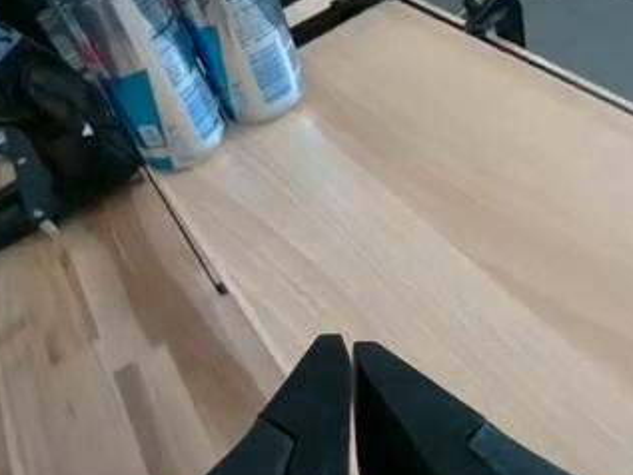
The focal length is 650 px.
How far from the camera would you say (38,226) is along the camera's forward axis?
61.5cm

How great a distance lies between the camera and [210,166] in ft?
1.186

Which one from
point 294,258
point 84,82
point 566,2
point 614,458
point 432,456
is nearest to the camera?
point 432,456

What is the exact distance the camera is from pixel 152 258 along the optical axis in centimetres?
55.0

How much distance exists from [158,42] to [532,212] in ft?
0.628

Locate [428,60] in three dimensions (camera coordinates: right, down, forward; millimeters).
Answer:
(64, -101, 373)

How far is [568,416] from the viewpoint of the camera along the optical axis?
211 mm

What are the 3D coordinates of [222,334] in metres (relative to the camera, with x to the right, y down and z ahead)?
(-0.069, 0.071, 0.473)

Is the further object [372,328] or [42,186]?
[42,186]

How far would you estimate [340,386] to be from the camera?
8.3 cm

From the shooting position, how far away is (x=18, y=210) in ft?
2.036

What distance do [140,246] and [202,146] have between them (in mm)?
237

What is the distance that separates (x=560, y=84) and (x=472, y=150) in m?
0.062

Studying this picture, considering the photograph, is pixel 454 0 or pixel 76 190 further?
pixel 454 0

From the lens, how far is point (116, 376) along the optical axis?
1.545 feet

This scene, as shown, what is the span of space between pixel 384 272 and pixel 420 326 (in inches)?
1.30

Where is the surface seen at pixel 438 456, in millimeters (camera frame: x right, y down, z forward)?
(12, 22, 66)

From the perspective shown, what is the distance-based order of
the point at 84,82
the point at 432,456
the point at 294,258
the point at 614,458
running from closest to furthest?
the point at 432,456 → the point at 614,458 → the point at 294,258 → the point at 84,82

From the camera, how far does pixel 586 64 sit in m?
1.893

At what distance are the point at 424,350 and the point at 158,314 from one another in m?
0.308

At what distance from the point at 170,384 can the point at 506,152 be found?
281mm

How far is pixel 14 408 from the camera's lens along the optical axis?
47.5cm

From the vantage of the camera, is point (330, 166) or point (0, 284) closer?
point (330, 166)
